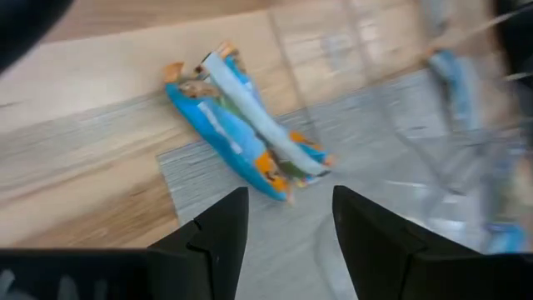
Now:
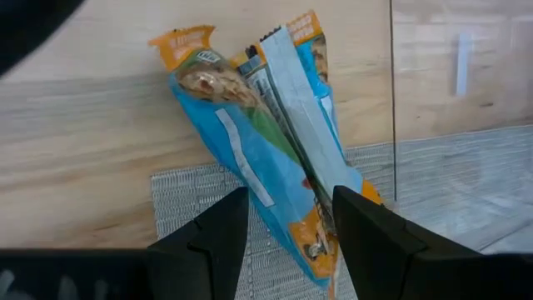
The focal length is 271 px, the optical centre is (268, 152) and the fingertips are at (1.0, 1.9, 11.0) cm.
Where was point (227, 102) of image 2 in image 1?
[205, 95]
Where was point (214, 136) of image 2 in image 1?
[198, 120]
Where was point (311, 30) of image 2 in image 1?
[228, 49]
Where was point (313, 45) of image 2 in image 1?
[232, 56]
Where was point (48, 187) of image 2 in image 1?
[95, 175]
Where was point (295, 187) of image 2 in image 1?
[252, 140]
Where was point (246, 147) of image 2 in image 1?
[220, 121]
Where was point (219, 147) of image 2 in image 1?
[202, 126]
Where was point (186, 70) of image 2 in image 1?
[180, 81]
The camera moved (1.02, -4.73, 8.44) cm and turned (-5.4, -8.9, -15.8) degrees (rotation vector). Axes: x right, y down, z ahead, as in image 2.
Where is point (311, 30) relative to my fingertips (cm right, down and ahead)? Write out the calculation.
Match in image 1: (228, 49)
Lens distortion: small, but the shift is too small to rely on once the turn is undone
Estimated depth ≈ 12.1 cm
Right of the camera = (x - centre x) · depth / focal length = (311 - 268) · 12.1 / 271 = 1.9 cm
Down from the camera = (y - centre y) · depth / focal length = (30 - 152) · 12.1 / 271 = -5.4 cm
From the fingertips = (right, down, depth) - fingertips = (1.9, -5.4, 12.1) - (1.0, 1.9, 11.0) = (0.9, -7.3, 1.1) cm
Between the fingers? no
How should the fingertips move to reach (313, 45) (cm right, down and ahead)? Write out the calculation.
Match in image 1: (232, 56)
Lens distortion: small
Corrected for the turn = (232, 56) rotated by (5.4, 8.9, 15.8) degrees = (305, 26)
Parallax in y = 26 - 45 = -19 px
Pixels from centre = 26 - 152 = -126 px
Depth = (focal length · move down - pixels from centre · move ahead) / parallax = (271 · (-4.73) - (-126) · 8.44) / (-19) = (-1281.83 - (-1063.44)) / (-19) = -218.39 / (-19) = 11.5 cm
Right of the camera = (x - centre x) · depth / focal length = (313 - 268) · 11.5 / 271 = 1.9 cm
Down from the camera = (y - centre y) · depth / focal length = (45 - 152) · 11.5 / 271 = -4.5 cm
From the fingertips = (right, down, depth) - fingertips = (1.9, -4.5, 11.5) - (1.0, 1.9, 11.0) = (0.9, -6.4, 0.5) cm
Between the fingers? no
